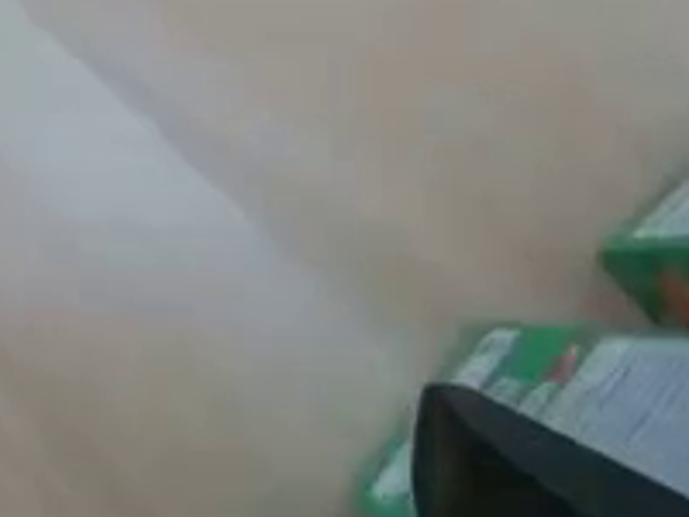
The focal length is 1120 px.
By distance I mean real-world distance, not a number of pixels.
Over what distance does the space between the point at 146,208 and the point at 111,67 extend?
2.8cm

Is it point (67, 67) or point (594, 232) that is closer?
point (67, 67)

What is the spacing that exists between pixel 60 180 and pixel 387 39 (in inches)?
2.71

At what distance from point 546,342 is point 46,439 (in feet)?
0.300

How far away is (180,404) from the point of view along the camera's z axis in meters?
0.211

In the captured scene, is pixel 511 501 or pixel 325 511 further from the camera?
pixel 325 511

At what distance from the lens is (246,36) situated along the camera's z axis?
21.6 centimetres

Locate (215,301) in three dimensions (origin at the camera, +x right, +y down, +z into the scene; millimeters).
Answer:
(-25, 8, 213)

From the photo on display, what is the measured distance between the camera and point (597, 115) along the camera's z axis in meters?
0.230

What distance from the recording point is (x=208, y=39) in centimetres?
21.5

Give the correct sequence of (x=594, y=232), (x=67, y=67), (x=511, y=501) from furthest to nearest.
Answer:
(x=594, y=232)
(x=67, y=67)
(x=511, y=501)

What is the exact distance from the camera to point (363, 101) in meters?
0.221

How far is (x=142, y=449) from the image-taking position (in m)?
0.209

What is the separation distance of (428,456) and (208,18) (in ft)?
0.425

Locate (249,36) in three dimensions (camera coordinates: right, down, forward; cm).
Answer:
(-1.9, -4.3, 21.6)

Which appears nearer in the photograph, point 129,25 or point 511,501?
point 511,501

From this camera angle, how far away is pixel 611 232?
0.230 metres

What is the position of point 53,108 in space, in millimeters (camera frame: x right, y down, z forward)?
(-56, -29, 208)

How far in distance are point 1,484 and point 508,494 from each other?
0.453ft

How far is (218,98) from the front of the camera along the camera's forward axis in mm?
215

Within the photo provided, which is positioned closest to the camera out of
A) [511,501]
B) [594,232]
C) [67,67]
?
[511,501]

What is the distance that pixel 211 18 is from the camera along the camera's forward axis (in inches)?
8.46

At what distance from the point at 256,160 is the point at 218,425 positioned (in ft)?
0.168
